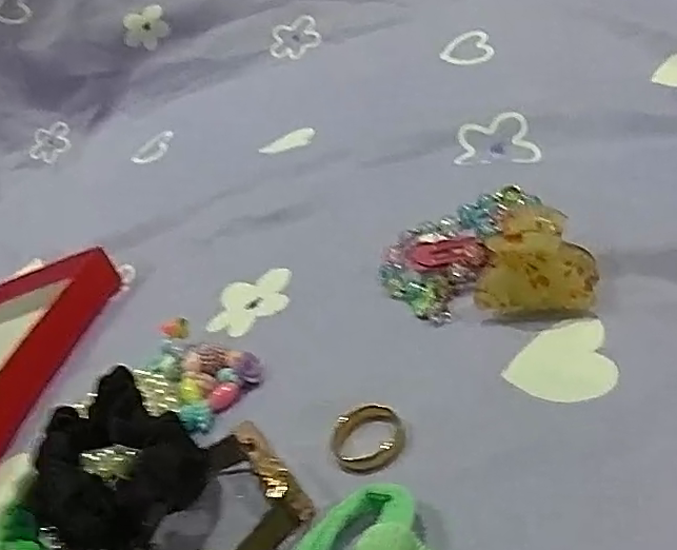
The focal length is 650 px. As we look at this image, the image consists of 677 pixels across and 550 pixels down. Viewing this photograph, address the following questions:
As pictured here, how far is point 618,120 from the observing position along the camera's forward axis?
0.285m

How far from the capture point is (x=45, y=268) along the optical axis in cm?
40.1

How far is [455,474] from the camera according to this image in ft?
0.546

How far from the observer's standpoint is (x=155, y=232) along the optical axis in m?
0.407

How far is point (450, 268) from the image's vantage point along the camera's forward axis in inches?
9.44

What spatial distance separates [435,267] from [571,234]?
0.053m

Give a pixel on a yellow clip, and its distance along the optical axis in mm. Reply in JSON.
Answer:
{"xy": [488, 262], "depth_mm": 228}

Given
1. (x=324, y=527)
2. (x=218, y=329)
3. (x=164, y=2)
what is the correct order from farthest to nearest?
(x=164, y=2)
(x=218, y=329)
(x=324, y=527)

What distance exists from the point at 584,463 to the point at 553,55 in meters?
0.301

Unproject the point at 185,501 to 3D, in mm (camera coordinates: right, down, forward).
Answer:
(-49, 70, 192)

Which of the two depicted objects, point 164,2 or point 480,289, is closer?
point 480,289

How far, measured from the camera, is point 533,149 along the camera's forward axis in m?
0.295

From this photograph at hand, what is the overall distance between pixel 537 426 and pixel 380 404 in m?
0.054

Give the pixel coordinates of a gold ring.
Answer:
[366,438]

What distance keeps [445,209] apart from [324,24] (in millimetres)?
289

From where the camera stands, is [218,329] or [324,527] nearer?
[324,527]

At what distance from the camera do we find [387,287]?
0.254 meters

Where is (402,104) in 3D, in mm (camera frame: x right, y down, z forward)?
(39, -106, 388)

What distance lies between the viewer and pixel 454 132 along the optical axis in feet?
1.093
